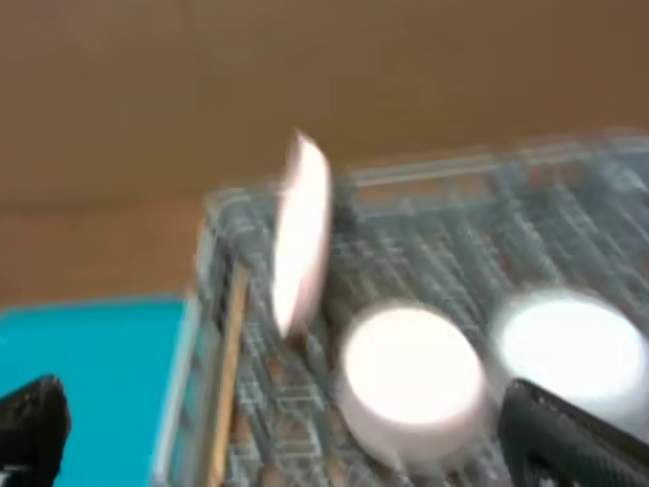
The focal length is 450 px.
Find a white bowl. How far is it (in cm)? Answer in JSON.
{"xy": [414, 402], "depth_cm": 32.1}
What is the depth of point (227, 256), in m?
0.501
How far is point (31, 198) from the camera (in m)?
0.760
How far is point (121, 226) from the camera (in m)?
0.706
